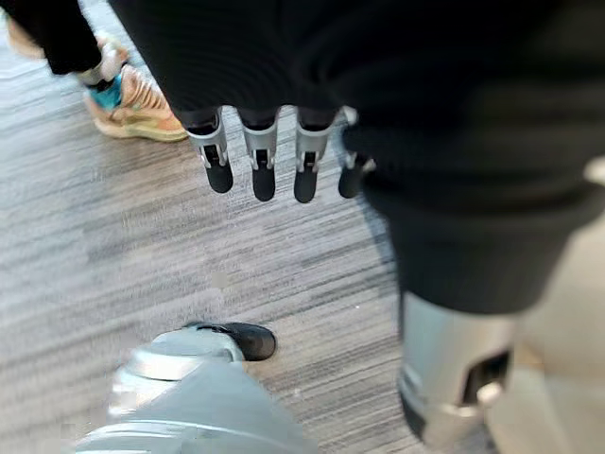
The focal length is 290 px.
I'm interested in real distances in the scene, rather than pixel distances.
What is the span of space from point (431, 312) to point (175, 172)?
659 mm

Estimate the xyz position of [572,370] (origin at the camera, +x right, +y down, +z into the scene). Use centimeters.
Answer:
(29.4, 14.1, 33.0)

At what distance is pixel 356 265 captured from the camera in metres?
0.586

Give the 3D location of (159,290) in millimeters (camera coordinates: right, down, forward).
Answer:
(-285, 90, 570)

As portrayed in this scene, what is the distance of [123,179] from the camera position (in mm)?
619

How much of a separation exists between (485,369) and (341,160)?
23.78 inches

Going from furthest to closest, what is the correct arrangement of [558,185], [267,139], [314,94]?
[267,139] → [314,94] → [558,185]

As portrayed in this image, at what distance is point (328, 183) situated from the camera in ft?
2.059

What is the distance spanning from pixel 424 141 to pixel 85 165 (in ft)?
2.508

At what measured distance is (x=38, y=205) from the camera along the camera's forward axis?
0.601 m

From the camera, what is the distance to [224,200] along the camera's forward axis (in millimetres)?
616

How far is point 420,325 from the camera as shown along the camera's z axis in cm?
7.2

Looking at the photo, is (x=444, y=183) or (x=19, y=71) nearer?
(x=444, y=183)

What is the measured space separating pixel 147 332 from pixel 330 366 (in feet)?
1.121

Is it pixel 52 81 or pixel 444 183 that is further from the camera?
pixel 52 81

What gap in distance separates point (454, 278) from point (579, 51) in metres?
0.040

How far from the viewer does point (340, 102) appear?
61mm

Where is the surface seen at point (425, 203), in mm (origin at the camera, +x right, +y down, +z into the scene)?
(22, -8, 57)

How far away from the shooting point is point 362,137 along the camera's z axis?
0.201 feet

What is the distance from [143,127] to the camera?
0.606 metres

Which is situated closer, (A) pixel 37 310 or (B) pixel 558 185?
(B) pixel 558 185

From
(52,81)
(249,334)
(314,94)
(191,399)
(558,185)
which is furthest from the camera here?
(52,81)

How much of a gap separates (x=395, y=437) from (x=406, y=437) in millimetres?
20
